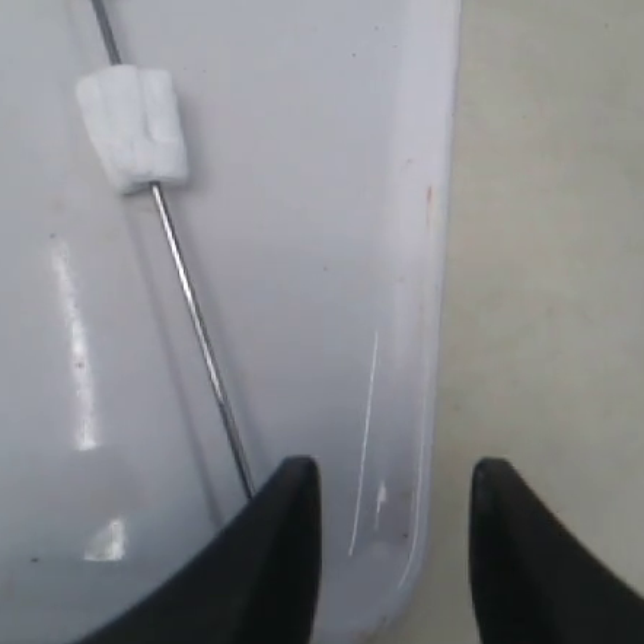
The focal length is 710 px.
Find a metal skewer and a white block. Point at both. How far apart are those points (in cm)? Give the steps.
Metal skewer: pixel (226, 414), depth: about 17.8 cm
White block: pixel (126, 101), depth: about 17.0 cm
Difference across the image: about 7.8 cm
Depth difference = 17.8 - 17.0 = 0.8 cm
Distance = sqrt(difference across the image^2 + depth difference^2) = sqrt(7.8^2 + 0.8^2) = 7.8 cm
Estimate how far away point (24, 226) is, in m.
0.15
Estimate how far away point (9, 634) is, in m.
0.14
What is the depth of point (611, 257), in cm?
33.1
